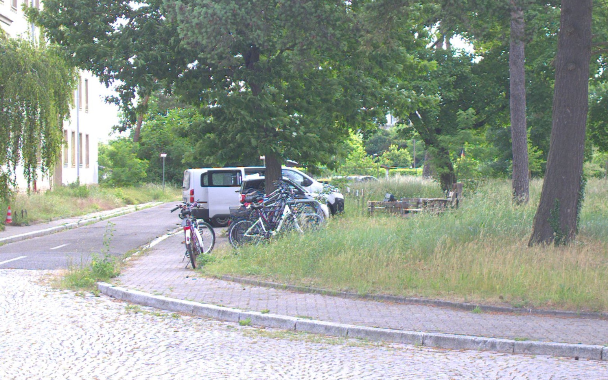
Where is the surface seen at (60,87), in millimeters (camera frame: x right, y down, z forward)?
(-7754, -3231, 42890)

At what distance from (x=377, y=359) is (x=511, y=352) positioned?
57.9 inches

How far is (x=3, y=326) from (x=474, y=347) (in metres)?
4.87

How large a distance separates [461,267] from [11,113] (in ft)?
92.6

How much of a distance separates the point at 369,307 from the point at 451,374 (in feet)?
15.9

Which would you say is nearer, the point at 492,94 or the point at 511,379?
the point at 511,379

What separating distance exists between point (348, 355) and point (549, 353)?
1.78 metres

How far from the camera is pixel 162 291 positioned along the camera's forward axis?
1711 centimetres

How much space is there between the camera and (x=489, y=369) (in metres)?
10.6

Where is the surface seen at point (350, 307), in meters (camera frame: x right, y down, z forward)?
(0.53, 1.30, 15.02)

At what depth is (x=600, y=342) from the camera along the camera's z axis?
12010 mm

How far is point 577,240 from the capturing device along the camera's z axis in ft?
68.9

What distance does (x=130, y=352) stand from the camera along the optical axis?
39.0 ft

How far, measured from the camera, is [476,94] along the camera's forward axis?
5967 cm

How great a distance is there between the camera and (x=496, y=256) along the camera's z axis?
18.6 m

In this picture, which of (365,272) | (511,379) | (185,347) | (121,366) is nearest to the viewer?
(511,379)

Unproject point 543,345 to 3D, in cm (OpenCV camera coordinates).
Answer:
(212, 136, 1189)

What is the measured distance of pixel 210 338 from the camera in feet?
42.0

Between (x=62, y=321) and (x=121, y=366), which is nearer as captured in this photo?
(x=121, y=366)

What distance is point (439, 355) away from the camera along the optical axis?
1176 cm

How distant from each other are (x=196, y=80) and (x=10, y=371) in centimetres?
2420

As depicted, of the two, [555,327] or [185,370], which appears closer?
[185,370]

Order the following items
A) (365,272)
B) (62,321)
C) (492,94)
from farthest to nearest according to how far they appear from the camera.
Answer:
(492,94) → (365,272) → (62,321)
